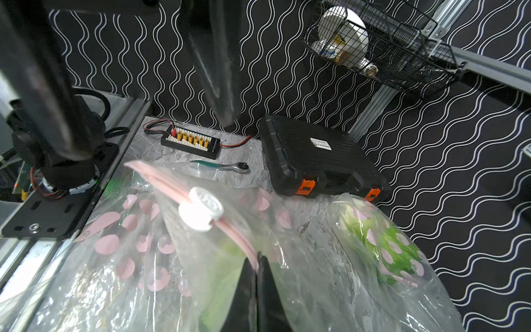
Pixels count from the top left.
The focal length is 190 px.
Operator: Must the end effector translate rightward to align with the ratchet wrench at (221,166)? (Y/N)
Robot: N
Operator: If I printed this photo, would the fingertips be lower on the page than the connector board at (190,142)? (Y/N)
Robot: Y
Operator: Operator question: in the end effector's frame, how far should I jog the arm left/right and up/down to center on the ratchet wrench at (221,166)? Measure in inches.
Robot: left: 3.8 inches and down: 5.1 inches
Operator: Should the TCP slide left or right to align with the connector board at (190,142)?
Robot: left
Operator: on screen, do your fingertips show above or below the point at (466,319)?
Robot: above
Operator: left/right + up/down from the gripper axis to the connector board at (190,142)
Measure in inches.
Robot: left: 6.8 inches and down: 3.2 inches
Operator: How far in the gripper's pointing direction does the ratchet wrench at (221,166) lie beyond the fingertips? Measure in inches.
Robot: roughly 13.8 inches
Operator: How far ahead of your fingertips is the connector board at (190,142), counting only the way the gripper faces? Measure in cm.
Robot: roughly 38.2 centimetres
